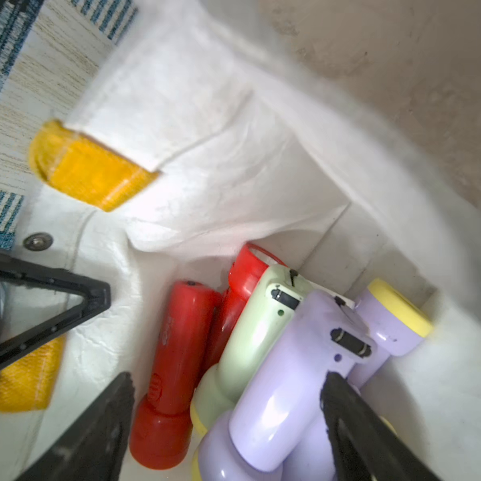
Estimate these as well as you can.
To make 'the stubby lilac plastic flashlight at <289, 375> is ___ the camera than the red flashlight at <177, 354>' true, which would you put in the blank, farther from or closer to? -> Closer to
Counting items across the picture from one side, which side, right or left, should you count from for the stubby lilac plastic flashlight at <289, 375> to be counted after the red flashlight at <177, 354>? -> Left
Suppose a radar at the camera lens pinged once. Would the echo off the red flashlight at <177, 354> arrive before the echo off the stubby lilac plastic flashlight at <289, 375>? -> No
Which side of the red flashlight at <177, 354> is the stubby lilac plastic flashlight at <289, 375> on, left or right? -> Right
